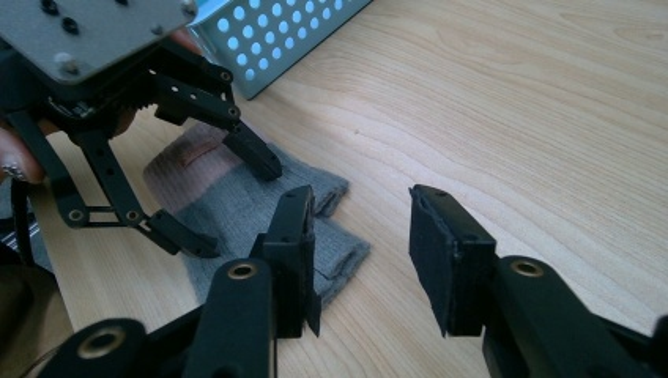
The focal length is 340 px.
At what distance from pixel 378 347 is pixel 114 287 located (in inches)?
7.30

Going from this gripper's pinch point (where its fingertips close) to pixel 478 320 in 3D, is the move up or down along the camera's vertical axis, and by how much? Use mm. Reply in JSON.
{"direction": "down", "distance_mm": 22}

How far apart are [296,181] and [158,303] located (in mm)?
120

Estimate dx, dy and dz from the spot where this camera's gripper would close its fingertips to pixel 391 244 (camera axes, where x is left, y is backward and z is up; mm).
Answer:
(-26, -93, -27)

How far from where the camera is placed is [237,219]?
229mm

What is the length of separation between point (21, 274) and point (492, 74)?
1.350 ft

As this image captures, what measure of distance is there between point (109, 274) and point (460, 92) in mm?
287

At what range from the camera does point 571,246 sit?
0.182 metres

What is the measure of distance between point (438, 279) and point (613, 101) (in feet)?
0.734

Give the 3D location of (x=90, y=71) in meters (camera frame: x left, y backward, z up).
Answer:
(0.087, -0.122, 0.042)

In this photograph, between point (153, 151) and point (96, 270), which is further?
point (153, 151)

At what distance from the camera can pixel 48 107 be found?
15.9 centimetres

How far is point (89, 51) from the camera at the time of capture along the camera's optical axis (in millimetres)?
122

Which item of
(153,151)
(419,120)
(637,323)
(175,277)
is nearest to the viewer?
(637,323)

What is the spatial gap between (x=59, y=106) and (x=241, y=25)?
0.477ft

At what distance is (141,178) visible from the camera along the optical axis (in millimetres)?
287

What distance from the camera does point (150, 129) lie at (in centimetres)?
31.8

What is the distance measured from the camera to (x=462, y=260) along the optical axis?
0.071 metres

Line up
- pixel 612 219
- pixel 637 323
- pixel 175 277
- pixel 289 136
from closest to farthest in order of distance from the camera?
1. pixel 637 323
2. pixel 612 219
3. pixel 175 277
4. pixel 289 136

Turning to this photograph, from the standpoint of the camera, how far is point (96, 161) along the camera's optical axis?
168 millimetres

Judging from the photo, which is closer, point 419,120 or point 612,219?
point 612,219

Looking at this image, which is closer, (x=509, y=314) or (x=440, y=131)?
(x=509, y=314)

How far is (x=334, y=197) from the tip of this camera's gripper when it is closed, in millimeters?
111

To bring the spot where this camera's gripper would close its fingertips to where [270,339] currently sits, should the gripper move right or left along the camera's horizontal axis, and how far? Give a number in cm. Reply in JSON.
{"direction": "left", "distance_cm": 1.9}

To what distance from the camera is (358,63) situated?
0.295m

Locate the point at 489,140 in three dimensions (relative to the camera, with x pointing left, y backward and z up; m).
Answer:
(-0.103, -0.226, 0.032)

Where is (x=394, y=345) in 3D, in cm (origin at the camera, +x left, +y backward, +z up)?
(-3.2, -17.7, -8.1)
